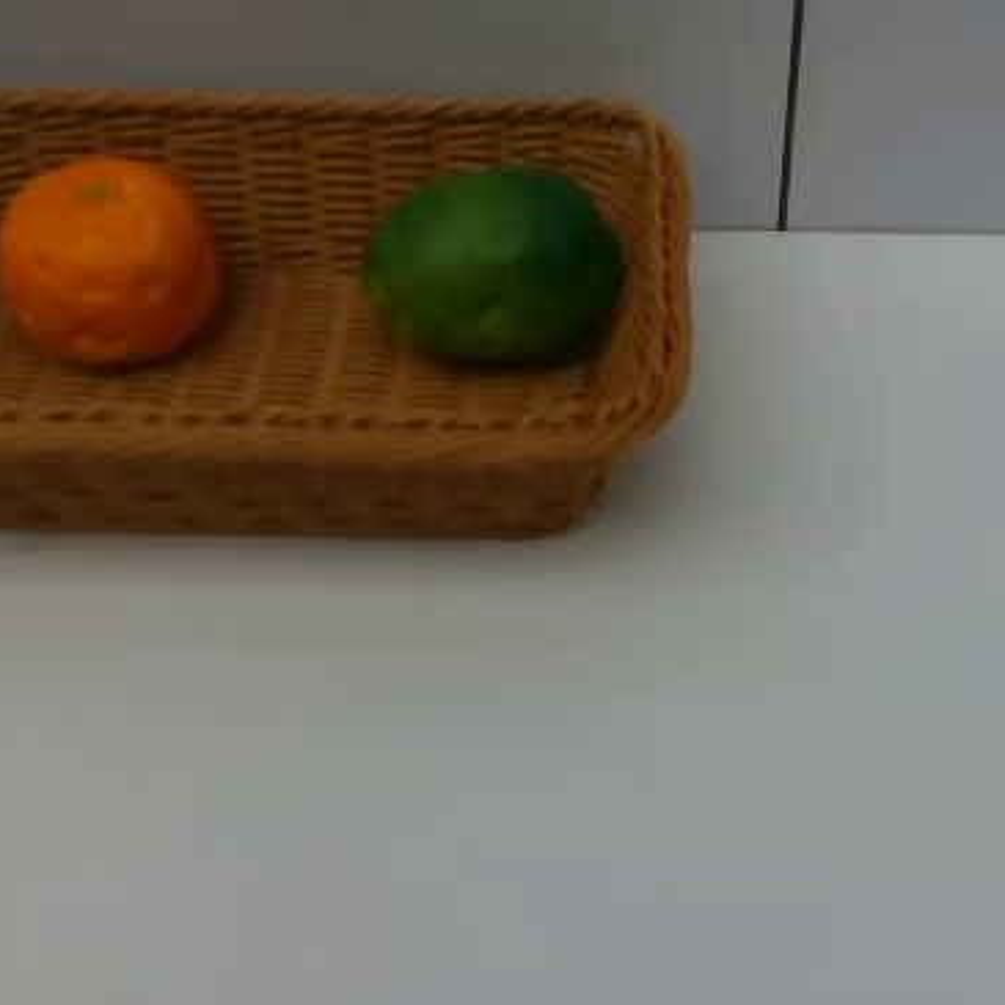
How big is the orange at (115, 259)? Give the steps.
True size ≈ 7.0 cm
Endpoints: (7, 296), (208, 229)
Apparent size = sqrt((208 - 7)^2 + (296 - 229)^2) = 212 px
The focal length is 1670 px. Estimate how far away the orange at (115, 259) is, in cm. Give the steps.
Depth = focal length * true size / apparent size = 1670 * 7.0 / 212 = 55.1 cm
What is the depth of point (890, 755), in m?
0.487
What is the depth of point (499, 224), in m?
0.558
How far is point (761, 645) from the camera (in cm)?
51.6
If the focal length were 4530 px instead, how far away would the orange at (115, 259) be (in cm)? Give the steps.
Depth = focal length * true size / apparent size = 4530 * 7.0 / 212 = 149.6 cm
